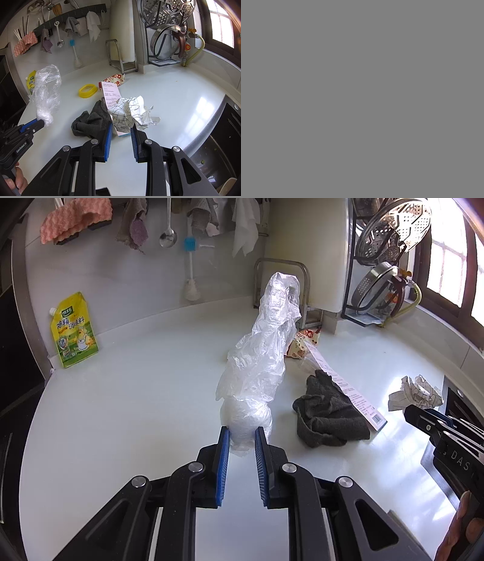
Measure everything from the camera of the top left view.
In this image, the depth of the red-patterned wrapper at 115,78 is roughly 0.34 meters.
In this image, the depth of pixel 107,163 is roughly 0.14 meters.
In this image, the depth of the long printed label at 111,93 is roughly 0.27 meters.
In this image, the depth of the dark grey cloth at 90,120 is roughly 0.19 meters.
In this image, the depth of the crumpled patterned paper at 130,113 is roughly 0.11 meters.
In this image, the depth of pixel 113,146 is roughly 0.17 meters.
